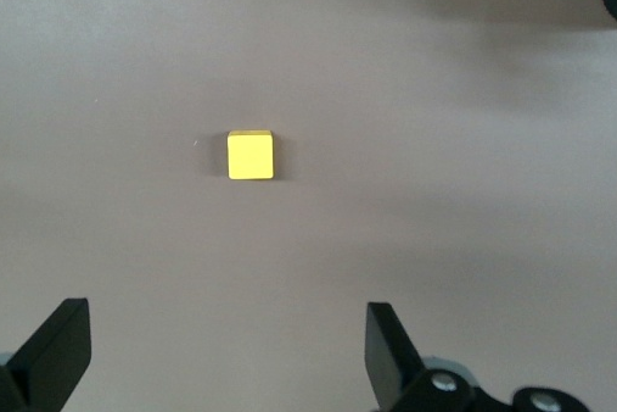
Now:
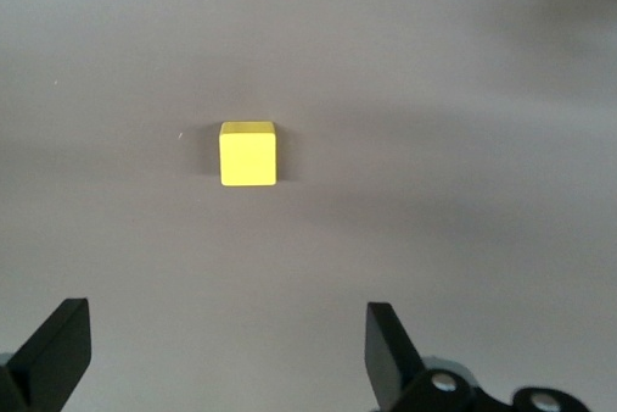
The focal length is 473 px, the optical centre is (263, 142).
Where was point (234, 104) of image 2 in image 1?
[240, 116]
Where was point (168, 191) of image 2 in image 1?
[184, 190]
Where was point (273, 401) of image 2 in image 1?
[272, 388]
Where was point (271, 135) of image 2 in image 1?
[270, 137]
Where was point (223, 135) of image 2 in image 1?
[230, 137]
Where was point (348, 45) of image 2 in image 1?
[331, 68]
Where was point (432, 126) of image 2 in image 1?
[402, 134]
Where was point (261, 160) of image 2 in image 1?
[262, 155]
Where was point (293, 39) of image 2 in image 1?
[287, 64]
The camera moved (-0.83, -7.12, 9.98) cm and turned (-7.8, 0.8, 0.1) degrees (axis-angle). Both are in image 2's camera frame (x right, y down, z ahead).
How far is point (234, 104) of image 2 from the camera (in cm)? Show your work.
In image 1: (240, 116)
Lens distortion: small
Without the rotation = (240, 116) rotated by (7.8, -0.8, -0.1) degrees = (233, 51)
Shift in y = 51 - 104 = -53 px
Pixels from centre = 51 - 142 = -91 px
Depth = (focal length × move down - pixels from centre × move ahead) / shift = (473 × (-7.12) - (-91) × 9.98) / (-53) = (-3367.76 - (-908.18)) / (-53) = -2459.58 / (-53) = 46.4 cm
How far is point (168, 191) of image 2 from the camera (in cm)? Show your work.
In image 1: (184, 190)
Lens distortion: small
Without the rotation = (184, 190) rotated by (7.8, -0.8, -0.1) degrees = (178, 126)
Shift in y = 126 - 191 = -65 px
Pixels from centre = 126 - 142 = -16 px
Depth = (focal length × move down - pixels from centre × move ahead) / shift = (473 × (-7.12) - (-16) × 9.98) / (-65) = (-3367.76 - (-159.68)) / (-65) = -3208.08 / (-65) = 49.4 cm
